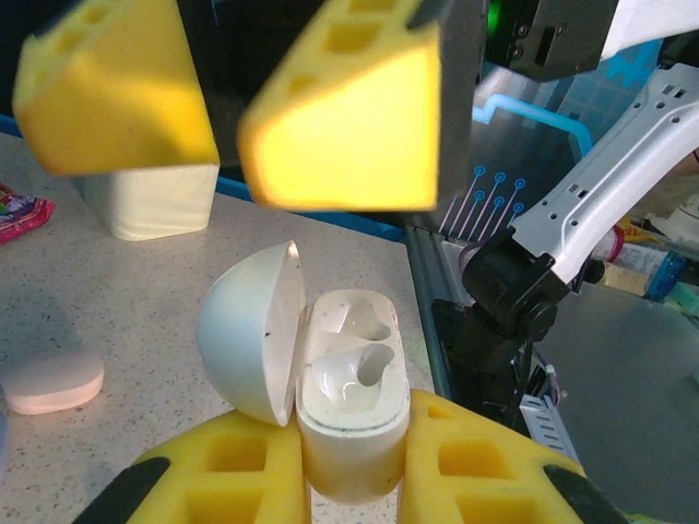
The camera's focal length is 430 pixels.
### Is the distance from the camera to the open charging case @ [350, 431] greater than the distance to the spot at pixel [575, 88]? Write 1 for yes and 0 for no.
0

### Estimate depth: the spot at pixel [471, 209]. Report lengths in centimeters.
71.2 cm.

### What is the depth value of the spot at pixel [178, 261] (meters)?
0.469 m.

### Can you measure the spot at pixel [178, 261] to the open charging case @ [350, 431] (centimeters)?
44.5 cm.

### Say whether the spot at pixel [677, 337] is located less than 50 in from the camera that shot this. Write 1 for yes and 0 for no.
1

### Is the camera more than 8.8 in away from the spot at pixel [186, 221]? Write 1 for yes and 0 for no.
1

